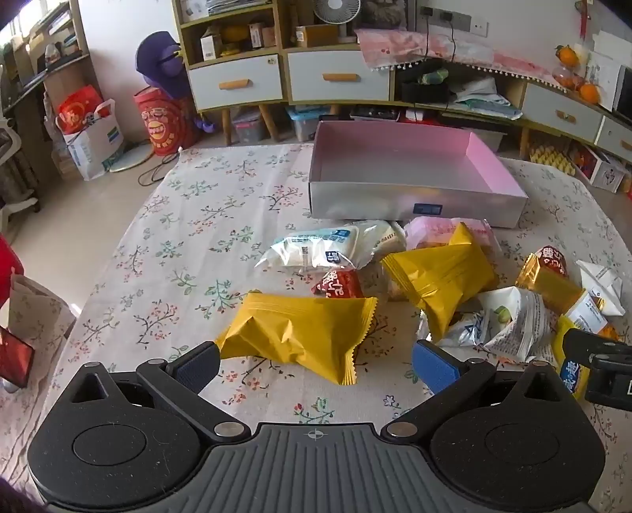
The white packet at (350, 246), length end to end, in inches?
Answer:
roughly 5.7 in
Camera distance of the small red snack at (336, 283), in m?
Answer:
roughly 0.229 m
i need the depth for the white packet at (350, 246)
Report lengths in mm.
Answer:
roughly 235 mm
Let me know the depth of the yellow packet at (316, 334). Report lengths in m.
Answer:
roughly 0.189 m
